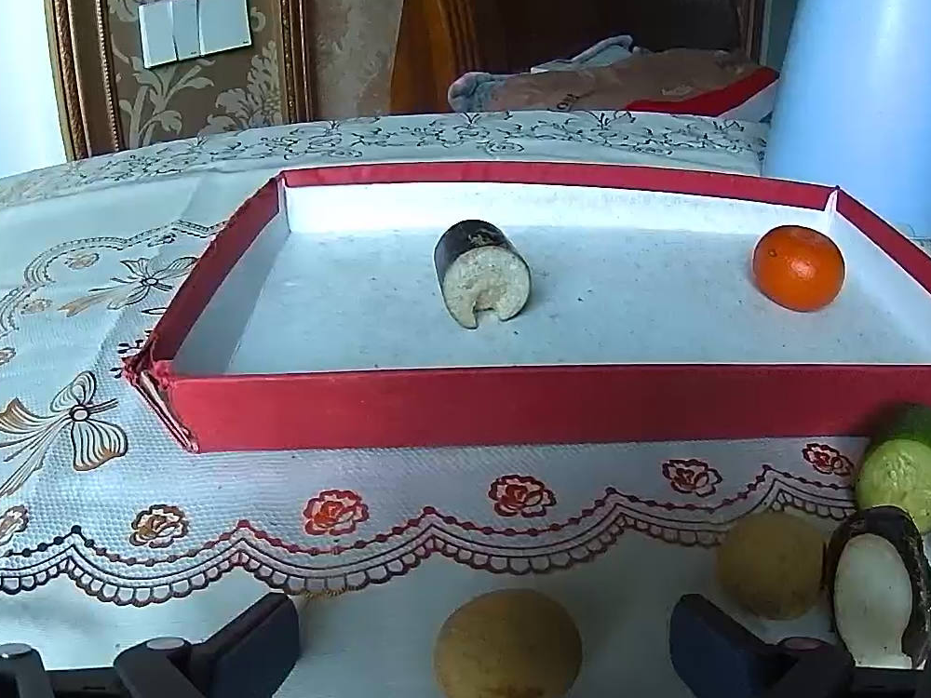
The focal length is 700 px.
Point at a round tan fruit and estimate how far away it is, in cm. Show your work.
Location: (510, 649)
Endpoints: (436, 677), (577, 630)
Size in pixels = √((577 - 436)² + (677 - 630)²) = 149 px
Real size ≈ 3.1 cm
Depth = focal length · real size / size in pixels = 700 · 3.1 / 149 = 14.6 cm
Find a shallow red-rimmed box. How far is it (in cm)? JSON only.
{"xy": [251, 384], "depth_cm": 18.7}
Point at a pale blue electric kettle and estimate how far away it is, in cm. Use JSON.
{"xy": [872, 119], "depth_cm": 38.1}
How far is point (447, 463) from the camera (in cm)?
21.2
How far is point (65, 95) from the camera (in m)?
0.67
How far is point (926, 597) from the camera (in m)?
0.14
